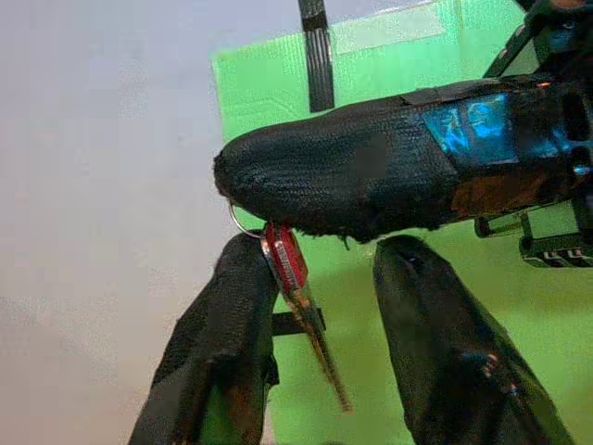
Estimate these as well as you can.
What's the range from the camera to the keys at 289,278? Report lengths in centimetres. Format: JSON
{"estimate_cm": 8.7}

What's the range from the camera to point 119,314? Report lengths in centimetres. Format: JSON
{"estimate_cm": 30.5}

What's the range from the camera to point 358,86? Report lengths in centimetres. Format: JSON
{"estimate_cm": 26.1}

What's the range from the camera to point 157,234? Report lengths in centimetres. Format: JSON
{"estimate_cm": 29.5}

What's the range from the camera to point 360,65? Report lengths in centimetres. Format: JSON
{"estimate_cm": 26.0}

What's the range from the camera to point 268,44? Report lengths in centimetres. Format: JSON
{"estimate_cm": 26.6}

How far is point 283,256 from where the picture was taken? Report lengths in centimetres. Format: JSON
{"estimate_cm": 8.6}

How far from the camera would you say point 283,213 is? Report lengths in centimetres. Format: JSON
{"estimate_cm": 7.5}

